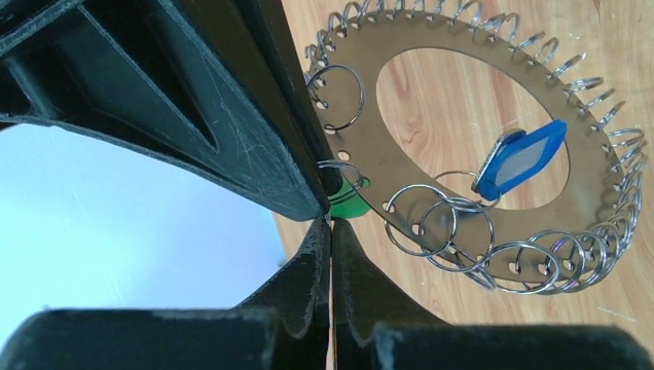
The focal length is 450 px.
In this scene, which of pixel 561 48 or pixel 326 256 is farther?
pixel 561 48

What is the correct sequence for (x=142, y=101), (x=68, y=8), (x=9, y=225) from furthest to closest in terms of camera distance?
1. (x=9, y=225)
2. (x=142, y=101)
3. (x=68, y=8)

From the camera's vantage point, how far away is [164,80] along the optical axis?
0.115m

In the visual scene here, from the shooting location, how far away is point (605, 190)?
0.500ft

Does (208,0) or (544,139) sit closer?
(208,0)

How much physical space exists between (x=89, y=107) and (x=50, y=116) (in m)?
0.010

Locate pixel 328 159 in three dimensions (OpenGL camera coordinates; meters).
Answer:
(0.000, 0.007, -0.130)

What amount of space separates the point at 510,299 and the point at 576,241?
24.5 cm

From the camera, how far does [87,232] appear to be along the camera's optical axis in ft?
1.917

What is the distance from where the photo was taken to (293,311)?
7.5cm

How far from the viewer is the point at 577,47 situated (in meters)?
0.246

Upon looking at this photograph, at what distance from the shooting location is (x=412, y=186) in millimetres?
140

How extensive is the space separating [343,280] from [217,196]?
0.607m

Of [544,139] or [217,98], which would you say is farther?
[544,139]

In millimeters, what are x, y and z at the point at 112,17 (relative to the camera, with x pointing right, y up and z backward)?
(-51, 40, -105)

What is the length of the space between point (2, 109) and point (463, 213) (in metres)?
0.140

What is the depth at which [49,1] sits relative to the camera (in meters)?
0.103

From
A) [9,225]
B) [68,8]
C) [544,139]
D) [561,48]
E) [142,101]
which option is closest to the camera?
[68,8]

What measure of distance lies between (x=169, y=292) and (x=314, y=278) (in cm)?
61.1

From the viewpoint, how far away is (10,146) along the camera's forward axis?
0.532m

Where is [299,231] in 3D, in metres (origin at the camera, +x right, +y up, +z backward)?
(-0.039, -0.067, -0.648)

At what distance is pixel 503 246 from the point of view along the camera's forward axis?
13.5 cm

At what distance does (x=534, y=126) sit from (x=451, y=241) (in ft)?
0.617
